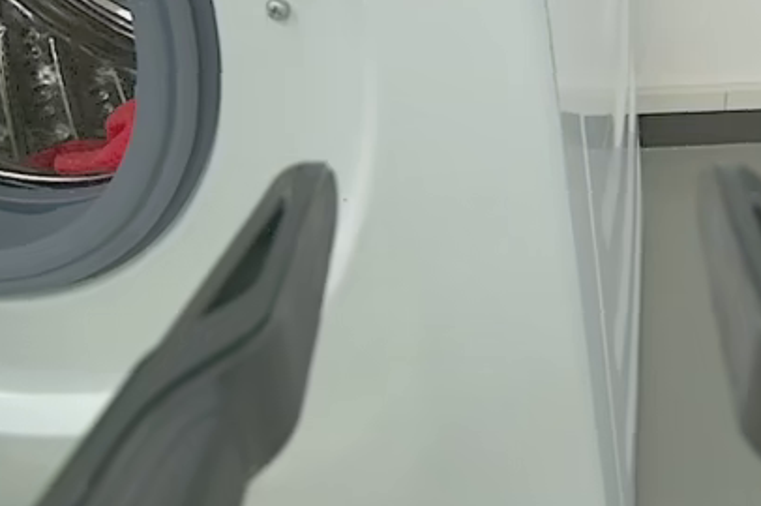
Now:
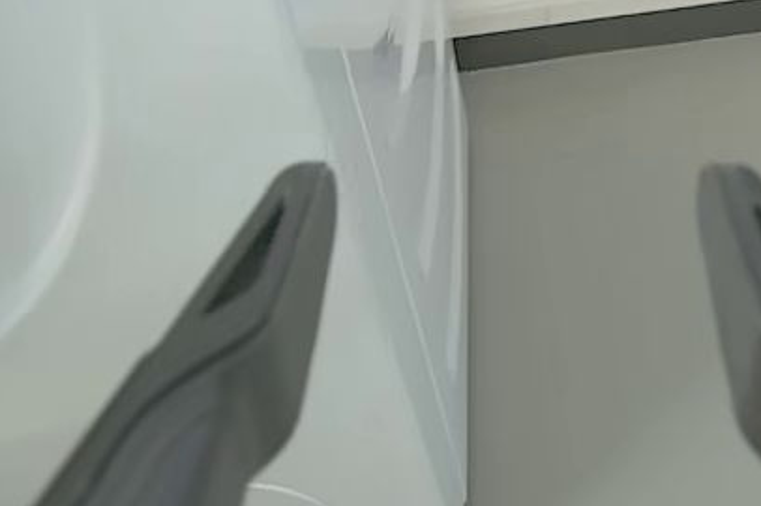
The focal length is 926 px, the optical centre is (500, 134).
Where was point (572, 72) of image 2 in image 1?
[753, 159]
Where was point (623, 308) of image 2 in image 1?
out of view
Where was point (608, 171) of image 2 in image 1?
out of view
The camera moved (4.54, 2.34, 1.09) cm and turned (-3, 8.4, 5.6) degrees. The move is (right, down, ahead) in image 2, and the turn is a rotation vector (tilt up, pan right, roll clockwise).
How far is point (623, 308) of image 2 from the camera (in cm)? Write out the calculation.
In image 1: out of view, so can't triangulate
Depth by eye ~ 73.8 cm
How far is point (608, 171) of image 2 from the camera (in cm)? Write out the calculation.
In image 1: out of view, so can't triangulate
Depth by eye ~ 87.8 cm
